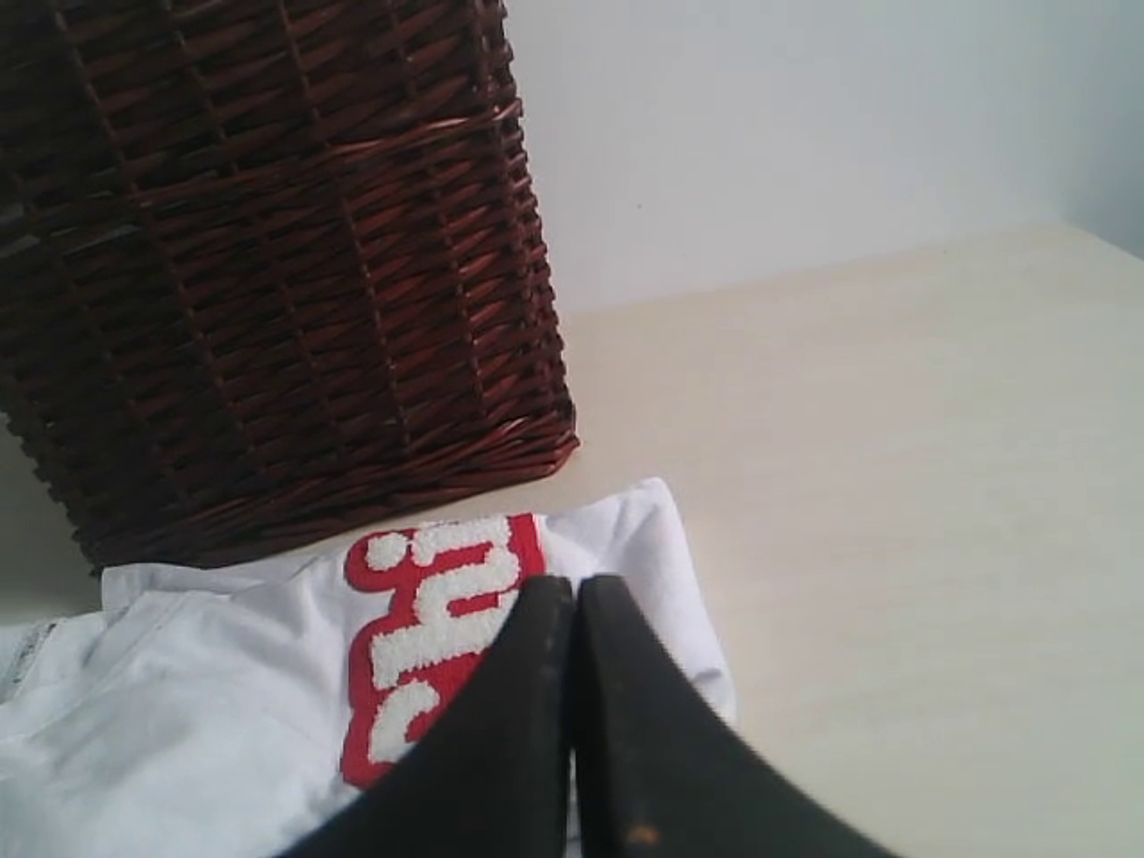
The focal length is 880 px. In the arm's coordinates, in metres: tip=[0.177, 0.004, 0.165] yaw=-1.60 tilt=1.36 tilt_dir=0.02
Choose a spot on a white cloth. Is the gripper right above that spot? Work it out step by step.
White cloth: pixel (204, 715)
Where the gripper would land: below the picture
Error right in the picture ≈ -0.176 m
Error up in the picture ≈ 0.141 m
Picture right, in the arm's axes = (cos(yaw), sin(yaw)) = (cos(-1.60), sin(-1.60)) = (-0.029, -1.000)
Picture up, in the arm's axes = (-sin(yaw), cos(yaw)) = (1.000, -0.029)
Move = error right * picture right + error up * picture up = -0.176 * (-0.029, -1.000) + 0.141 * (1.000, -0.029) = (0.146, 0.172) m
New position = tip + move = (0.177, 0.004) + (0.146, 0.172) = (0.323, 0.176) m
Length of the move = sqrt(0.146^2 + 0.172^2) = 0.226 m
Lined up (within 0.02 m)? 0.226 >= 0.02, so no
